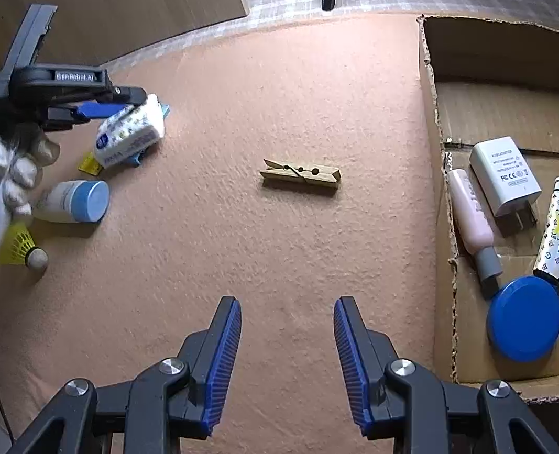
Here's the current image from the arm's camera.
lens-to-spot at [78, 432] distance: 0.050m
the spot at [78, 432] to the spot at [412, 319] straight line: 0.181m
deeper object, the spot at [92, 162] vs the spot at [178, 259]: the spot at [92, 162]
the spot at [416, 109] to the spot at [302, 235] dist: 0.143m
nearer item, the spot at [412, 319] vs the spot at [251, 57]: the spot at [412, 319]
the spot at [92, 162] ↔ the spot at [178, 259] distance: 0.196m
